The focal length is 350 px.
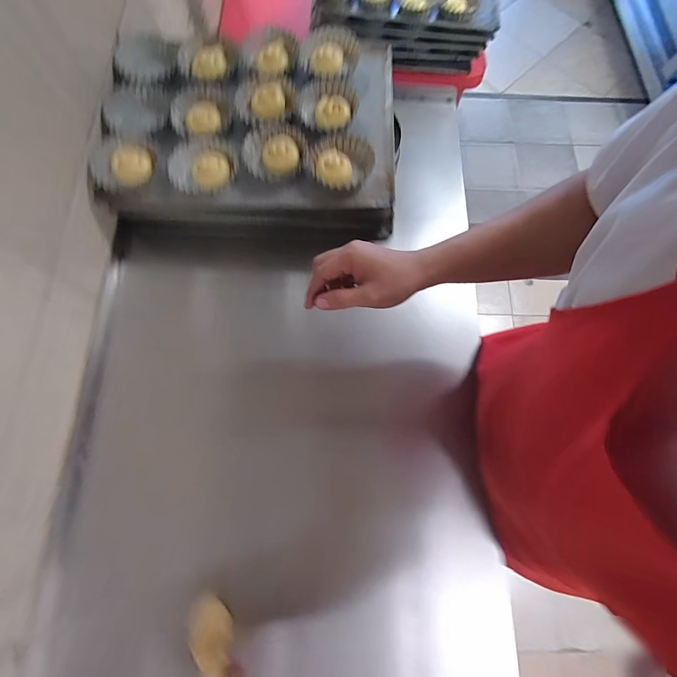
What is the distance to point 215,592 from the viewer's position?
1.551 feet

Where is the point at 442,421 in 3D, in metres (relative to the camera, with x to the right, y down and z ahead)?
(0.161, 0.129, 0.541)

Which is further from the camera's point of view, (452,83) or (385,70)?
(452,83)

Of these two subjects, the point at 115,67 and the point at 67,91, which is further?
the point at 115,67

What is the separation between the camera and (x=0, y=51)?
0.38 m

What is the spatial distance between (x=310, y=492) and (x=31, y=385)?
41.9 centimetres

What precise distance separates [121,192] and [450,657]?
0.82 m

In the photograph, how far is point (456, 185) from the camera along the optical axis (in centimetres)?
72.2

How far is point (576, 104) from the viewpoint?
205.4 centimetres

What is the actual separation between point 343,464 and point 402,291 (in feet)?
1.12

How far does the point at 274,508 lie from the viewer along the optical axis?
0.55 m

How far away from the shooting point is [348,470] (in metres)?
0.59

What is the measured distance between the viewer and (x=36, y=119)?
0.42m

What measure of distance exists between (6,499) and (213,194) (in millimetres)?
469

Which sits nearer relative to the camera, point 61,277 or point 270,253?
point 61,277

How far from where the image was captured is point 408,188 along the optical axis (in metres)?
0.70

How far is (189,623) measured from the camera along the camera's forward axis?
448mm

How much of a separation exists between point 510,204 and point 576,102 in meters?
0.92

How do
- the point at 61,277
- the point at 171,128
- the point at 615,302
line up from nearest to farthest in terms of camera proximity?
the point at 615,302
the point at 61,277
the point at 171,128

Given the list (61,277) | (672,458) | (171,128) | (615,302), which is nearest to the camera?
(672,458)

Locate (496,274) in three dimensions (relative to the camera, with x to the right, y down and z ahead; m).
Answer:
(0.189, -0.077, 0.418)

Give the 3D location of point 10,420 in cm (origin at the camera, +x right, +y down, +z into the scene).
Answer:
(-41.0, 10.3, 43.5)

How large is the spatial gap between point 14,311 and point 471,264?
56.8 centimetres
